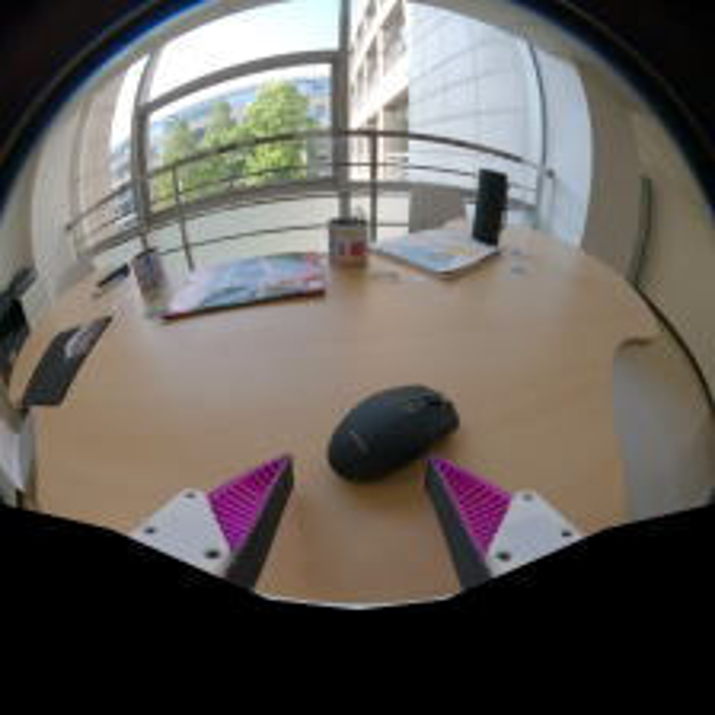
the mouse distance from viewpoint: 18.8 centimetres
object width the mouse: 5.7 centimetres
